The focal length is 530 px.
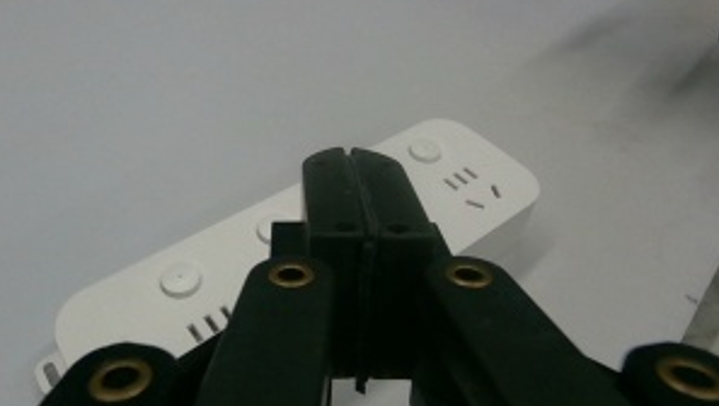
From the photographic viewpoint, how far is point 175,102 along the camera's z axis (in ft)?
1.024

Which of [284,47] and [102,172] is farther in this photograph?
[284,47]

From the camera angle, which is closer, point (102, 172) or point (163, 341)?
point (163, 341)

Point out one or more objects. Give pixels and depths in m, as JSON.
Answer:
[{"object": "power strip", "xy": [475, 177], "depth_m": 0.242}]

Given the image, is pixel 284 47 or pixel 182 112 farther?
pixel 284 47

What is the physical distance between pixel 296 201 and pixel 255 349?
0.531 ft

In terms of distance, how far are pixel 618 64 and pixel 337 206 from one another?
1.195 ft

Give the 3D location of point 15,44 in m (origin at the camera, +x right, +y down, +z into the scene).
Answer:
(-0.238, -0.110, 0.344)

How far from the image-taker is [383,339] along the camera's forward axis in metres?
0.088

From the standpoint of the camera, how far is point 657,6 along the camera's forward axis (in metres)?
0.467

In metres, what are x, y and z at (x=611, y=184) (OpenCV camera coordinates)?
(0.134, -0.010, 0.296)

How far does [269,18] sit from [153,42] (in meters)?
0.090

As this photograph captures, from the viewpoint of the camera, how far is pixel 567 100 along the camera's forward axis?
351 mm

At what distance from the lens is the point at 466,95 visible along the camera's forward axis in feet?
1.130

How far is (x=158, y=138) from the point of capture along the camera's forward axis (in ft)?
0.943

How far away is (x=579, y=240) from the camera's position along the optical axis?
0.865 feet

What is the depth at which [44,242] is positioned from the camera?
0.228 meters

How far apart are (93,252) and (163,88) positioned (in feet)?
0.439
